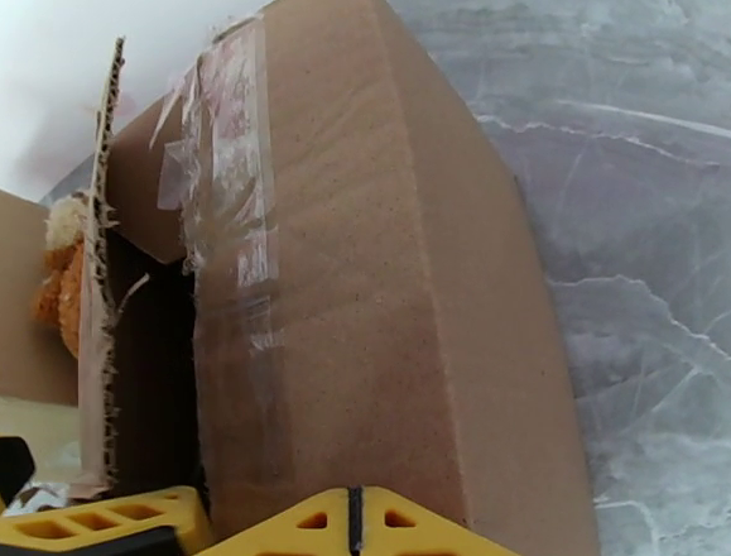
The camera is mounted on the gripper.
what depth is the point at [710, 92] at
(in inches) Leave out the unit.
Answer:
9
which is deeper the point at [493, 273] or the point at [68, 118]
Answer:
point at [68, 118]
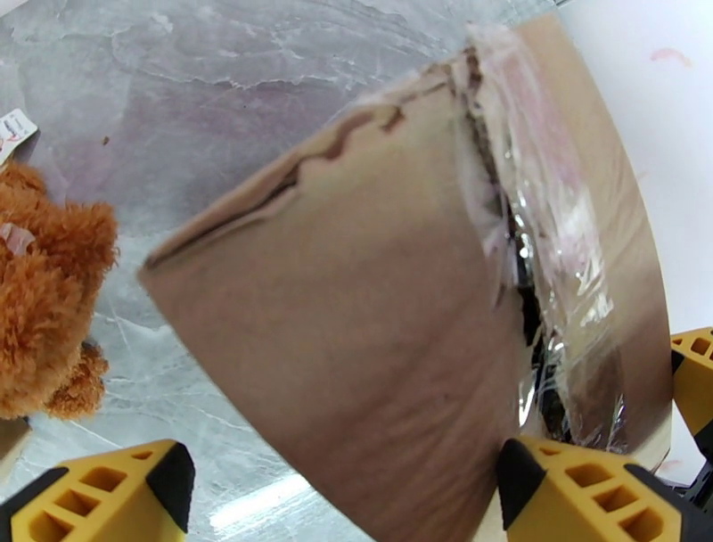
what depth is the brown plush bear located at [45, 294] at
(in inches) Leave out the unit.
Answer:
4
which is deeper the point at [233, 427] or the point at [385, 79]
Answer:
point at [385, 79]
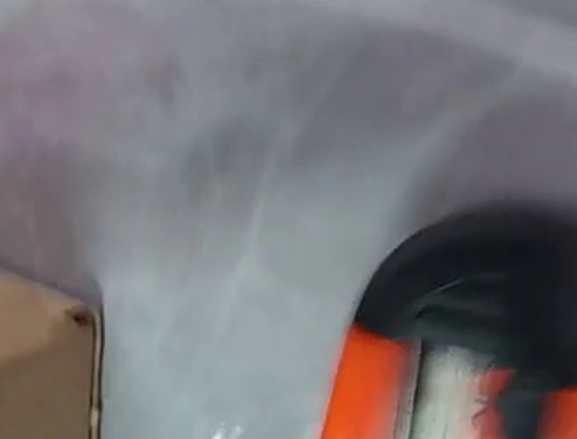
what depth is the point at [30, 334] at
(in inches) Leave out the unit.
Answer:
5
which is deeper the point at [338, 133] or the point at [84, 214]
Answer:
point at [84, 214]
